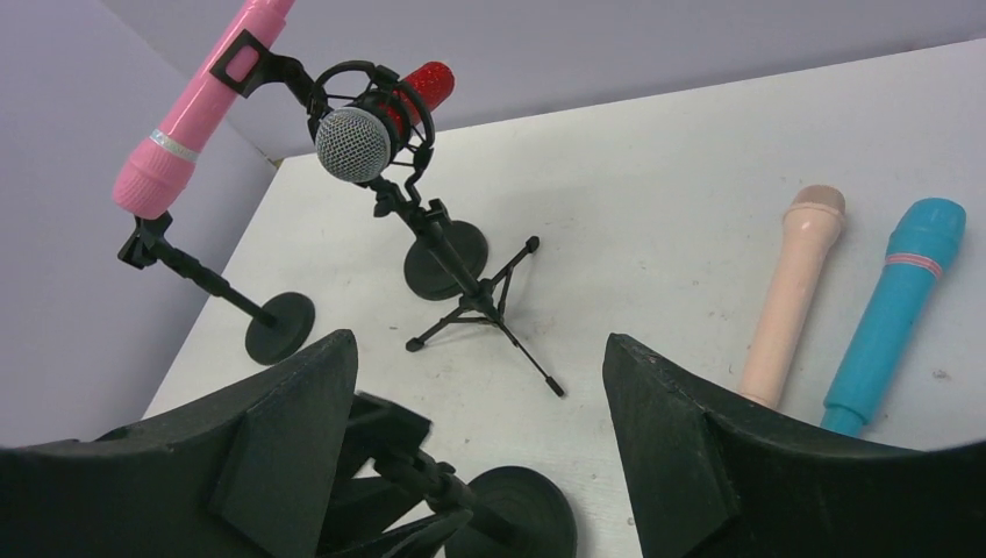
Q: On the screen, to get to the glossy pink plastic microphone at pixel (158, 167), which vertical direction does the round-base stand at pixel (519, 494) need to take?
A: up
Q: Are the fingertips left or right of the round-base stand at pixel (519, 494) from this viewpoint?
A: left
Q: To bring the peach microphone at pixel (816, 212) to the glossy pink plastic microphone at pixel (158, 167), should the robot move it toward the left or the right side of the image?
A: left
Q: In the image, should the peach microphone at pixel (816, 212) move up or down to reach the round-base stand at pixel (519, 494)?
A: down
